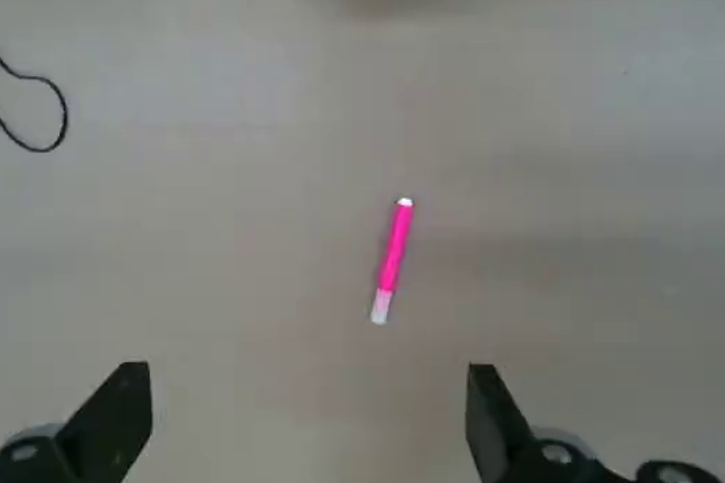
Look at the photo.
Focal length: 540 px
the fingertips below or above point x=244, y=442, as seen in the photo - above
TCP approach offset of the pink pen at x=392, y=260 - 38.6 cm
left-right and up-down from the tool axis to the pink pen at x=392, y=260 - right: 5.4 cm; down: 6.1 cm
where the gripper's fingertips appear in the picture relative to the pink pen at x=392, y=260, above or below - below
